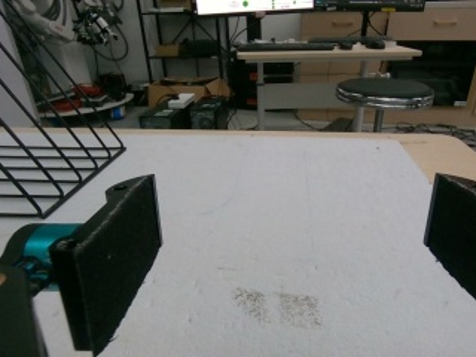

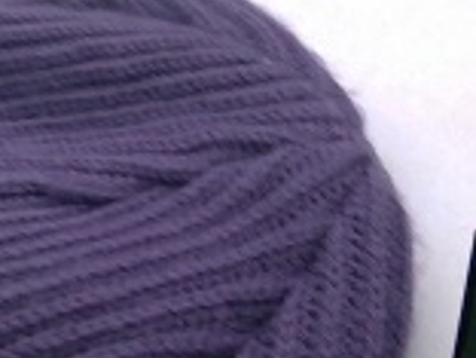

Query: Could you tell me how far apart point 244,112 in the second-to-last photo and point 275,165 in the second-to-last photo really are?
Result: 2.67 m
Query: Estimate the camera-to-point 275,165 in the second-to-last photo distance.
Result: 0.36 m or so.
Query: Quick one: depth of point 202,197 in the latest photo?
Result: Point 202,197 in the latest photo sits about 0.12 m away.
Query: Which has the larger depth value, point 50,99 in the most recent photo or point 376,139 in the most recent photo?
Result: Point 376,139 in the most recent photo, I'd say.
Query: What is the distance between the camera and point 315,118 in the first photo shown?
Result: Its depth is about 2.67 m.
